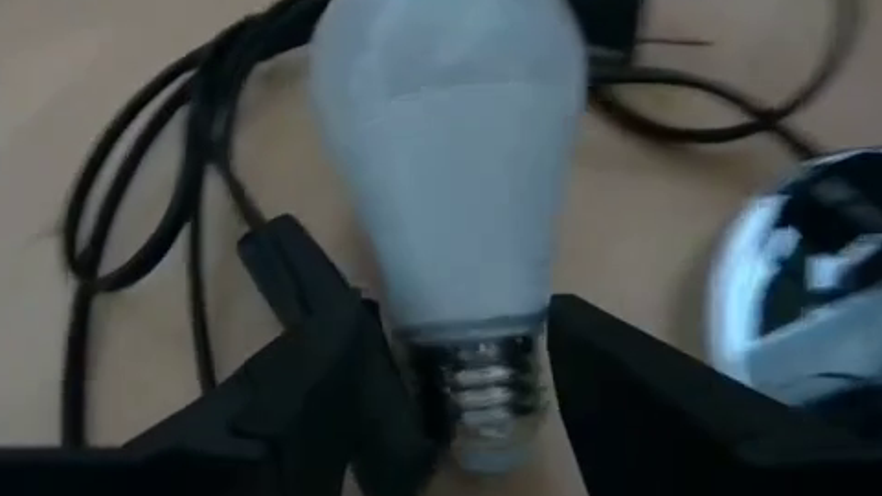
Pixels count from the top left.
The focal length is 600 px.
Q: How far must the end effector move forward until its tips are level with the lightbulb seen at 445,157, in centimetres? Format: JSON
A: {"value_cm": 1.5}
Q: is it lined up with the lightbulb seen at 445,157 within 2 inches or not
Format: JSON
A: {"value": true}
